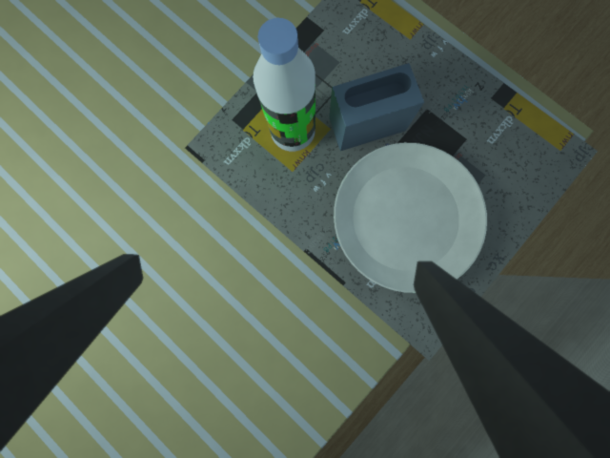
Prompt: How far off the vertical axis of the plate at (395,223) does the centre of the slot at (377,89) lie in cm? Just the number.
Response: 13.3

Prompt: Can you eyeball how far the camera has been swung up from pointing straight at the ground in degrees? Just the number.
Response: 7

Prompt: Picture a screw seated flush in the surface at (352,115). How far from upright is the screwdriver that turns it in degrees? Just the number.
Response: 0

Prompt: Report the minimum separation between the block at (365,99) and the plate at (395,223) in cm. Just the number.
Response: 1.7

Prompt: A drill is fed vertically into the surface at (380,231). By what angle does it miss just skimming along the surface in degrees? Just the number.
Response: 90

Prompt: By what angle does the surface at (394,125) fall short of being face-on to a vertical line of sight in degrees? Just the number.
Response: 90

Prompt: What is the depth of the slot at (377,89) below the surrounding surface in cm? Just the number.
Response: 1.9

